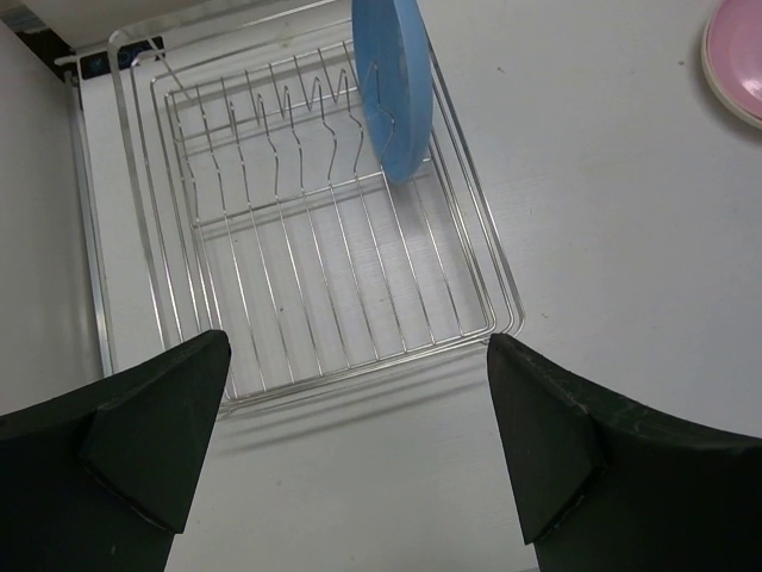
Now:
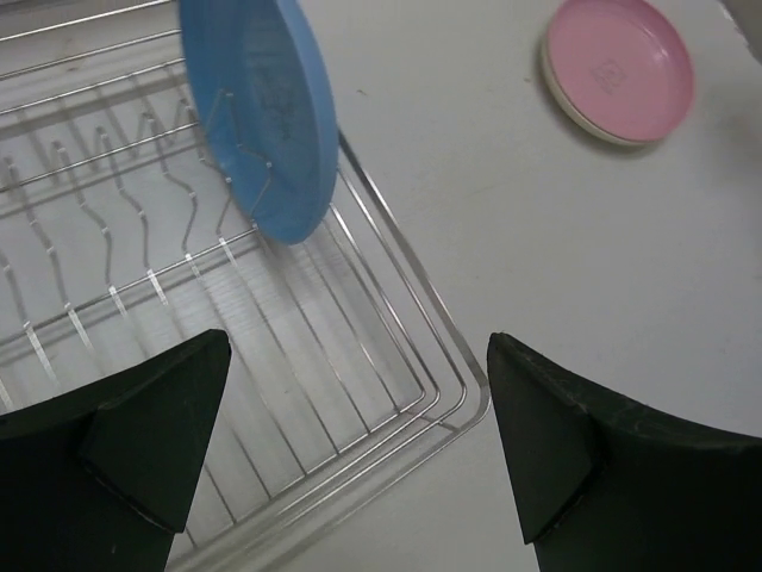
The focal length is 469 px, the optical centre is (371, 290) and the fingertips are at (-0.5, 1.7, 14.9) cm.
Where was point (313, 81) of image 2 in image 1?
[412, 59]
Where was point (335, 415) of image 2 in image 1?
[412, 325]
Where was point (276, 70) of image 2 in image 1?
[402, 51]
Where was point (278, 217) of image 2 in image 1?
[392, 163]
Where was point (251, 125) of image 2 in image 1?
[386, 91]
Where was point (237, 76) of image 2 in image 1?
[383, 54]
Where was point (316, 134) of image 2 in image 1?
[409, 99]
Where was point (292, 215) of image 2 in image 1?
[404, 163]
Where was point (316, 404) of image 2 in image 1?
[399, 314]
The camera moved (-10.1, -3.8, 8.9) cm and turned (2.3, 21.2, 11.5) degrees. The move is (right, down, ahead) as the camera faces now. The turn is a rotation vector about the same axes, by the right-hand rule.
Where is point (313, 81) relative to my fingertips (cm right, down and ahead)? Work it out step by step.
In image 1: (412, 59)
Lens distortion: small
With the camera's turn undone = (412, 59) rotated by (-2.3, -21.2, -11.5) degrees = (189, 84)
Shift in x = 189 − 313 = -124 px
Pixels from centre = 189 − 371 = -182 px
Depth = (focal length × move right − pixels from centre × move ahead) ÷ shift = (469 × (-10.1) − (-182) × 8.9) ÷ (-124) = (-4736.9 − (-1619.8)) ÷ (-124) = -3117.1 ÷ (-124) = 25.1 cm
Right of the camera = (x − centre x) × depth ÷ focal length = (313 − 371) × 25.1 ÷ 469 = -3.1 cm
Down from the camera = (y − centre y) × depth ÷ focal length = (81 − 290) × 25.1 ÷ 469 = -11.2 cm
Offset = (right, down, depth) − fingertips = (-3.1, -11.2, 25.1) − (-0.5, 1.7, 14.9) = (-2.6, -12.9, 10.2) cm
Would closing now pinch that exact spot? no
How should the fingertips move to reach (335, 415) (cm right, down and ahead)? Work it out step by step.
In image 1: (412, 325)
Lens distortion: small
With the camera's turn undone = (412, 325) rotated by (-2.3, -21.2, -11.5) degrees = (244, 354)
Shift in x = 244 − 335 = -91 px
Pixels from centre = 244 − 371 = -127 px
Depth = (focal length × move right − pixels from centre × move ahead) ÷ shift = (469 × (-10.1) − (-127) × 8.9) ÷ (-91) = (-4736.9 − (-1130.3)) ÷ (-91) = -3606.6 ÷ (-91) = 39.6 cm
Right of the camera = (x − centre x) × depth ÷ focal length = (335 − 371) × 39.6 ÷ 469 = -3.0 cm
Down from the camera = (y − centre y) × depth ÷ focal length = (415 − 290) × 39.6 ÷ 469 = 10.6 cm
Offset = (right, down, depth) − fingertips = (-3.0, 10.6, 39.6) − (-0.5, 1.7, 14.9) = (-2.5, 8.9, 24.7) cm
Would closing now pinch that exact spot? no
